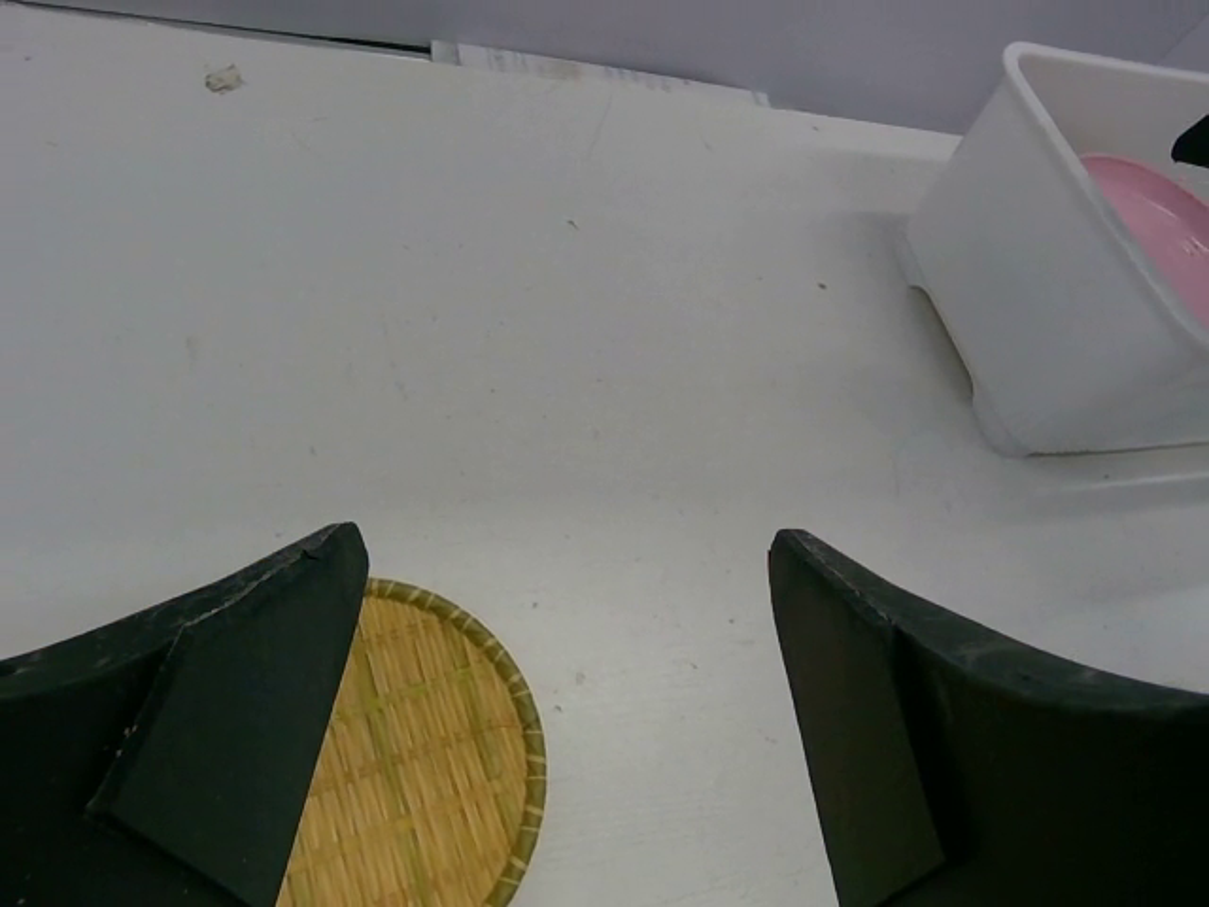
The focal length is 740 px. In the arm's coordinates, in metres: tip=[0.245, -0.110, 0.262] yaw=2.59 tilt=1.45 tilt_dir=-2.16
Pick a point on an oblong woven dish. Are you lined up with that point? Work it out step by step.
Oblong woven dish: pixel (425, 802)
Spot straight below the gripper: (429, 754)
Error right in the picture ≈ 0.002 m
Error up in the picture ≈ -0.020 m
Picture right, in the arm's axes = (cos(yaw), sin(yaw)) = (cos(2.59), sin(2.59)) = (-0.852, 0.524)
Picture up, in the arm's axes = (-sin(yaw), cos(yaw)) = (-0.524, -0.852)
Move = error right × picture right + error up × picture up = 0.002 × (-0.852, 0.524) + (-0.020) × (-0.524, -0.852) = (0.009, 0.018) m
Target = tip + move = (0.245, -0.110) + (0.009, 0.018) = (0.254, -0.092) m
Distance to move = √(0.009² + 0.018²) = 0.02012 m
Lined up (within 0.02 m)? 0.02012 ≥ 0.02, so no
